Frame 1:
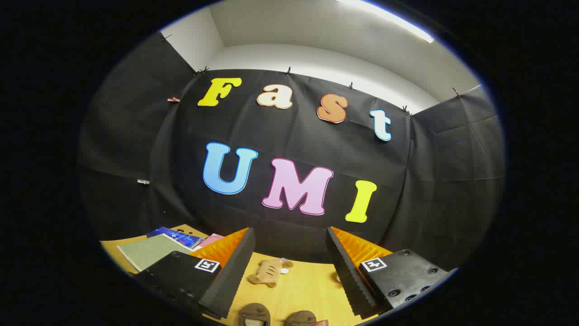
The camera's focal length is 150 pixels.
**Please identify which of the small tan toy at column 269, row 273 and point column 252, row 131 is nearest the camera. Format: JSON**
{"answer": "small tan toy at column 269, row 273"}

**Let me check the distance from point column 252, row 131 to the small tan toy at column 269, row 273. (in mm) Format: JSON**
{"answer_mm": 844}

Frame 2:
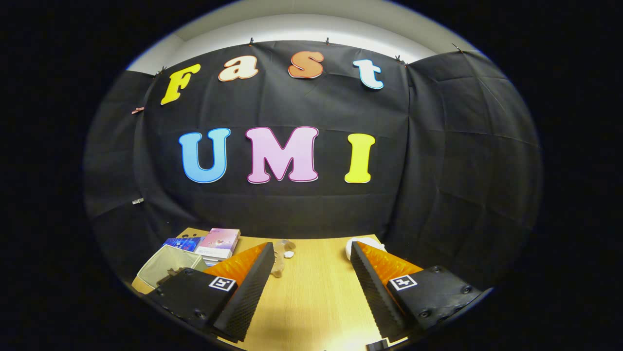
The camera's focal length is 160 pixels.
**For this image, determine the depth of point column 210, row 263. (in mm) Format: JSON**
{"answer_mm": 454}

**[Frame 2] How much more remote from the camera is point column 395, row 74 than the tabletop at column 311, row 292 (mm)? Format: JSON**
{"answer_mm": 335}

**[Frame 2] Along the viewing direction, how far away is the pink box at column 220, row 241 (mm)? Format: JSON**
{"answer_mm": 556}

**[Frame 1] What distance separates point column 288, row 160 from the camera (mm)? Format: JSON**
{"answer_mm": 831}

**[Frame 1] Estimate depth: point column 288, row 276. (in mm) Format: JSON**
{"answer_mm": 500}

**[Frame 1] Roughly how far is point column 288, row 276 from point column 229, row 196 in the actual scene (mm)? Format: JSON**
{"answer_mm": 583}

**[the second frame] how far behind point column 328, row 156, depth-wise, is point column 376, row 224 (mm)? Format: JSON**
{"answer_mm": 185}

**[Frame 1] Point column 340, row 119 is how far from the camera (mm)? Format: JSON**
{"answer_mm": 892}

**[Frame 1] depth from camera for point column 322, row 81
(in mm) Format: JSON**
{"answer_mm": 940}

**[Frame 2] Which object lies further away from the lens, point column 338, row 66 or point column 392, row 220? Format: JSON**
{"answer": "point column 392, row 220"}

